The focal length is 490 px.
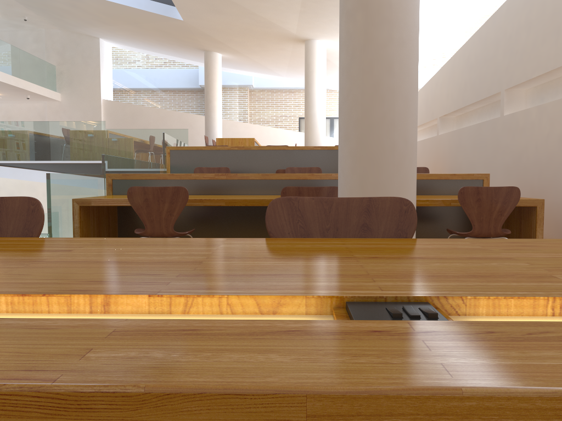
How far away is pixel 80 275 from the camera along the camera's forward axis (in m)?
0.65

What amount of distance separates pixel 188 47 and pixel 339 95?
33.8 ft

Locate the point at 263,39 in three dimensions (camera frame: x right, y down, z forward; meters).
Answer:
(-0.36, -3.49, 9.95)

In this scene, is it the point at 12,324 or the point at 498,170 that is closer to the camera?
the point at 12,324

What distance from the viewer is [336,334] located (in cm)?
40

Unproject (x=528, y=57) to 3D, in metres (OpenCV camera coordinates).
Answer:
(2.26, -1.40, 4.45)

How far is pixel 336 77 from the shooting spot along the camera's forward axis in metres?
12.7

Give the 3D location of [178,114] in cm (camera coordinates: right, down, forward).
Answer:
(-291, -272, 1381)

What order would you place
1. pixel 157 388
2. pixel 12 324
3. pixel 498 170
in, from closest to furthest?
pixel 157 388 < pixel 12 324 < pixel 498 170

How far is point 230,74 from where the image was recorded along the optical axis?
45.8 ft

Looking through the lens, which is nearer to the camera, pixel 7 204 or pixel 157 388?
pixel 157 388

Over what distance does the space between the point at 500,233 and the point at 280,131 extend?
36.2ft

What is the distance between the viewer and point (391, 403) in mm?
297

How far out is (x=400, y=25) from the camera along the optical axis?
8.08 ft

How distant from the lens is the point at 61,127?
944 centimetres

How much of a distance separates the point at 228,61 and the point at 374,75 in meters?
11.0

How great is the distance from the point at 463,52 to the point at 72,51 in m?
11.3

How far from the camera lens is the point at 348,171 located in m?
2.59

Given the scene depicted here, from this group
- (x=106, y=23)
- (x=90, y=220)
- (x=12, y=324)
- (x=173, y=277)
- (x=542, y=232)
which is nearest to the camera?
(x=12, y=324)

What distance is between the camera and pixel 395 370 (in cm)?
32

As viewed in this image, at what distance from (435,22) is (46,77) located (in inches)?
408

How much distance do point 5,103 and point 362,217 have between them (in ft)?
50.2

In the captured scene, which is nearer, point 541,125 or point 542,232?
point 542,232
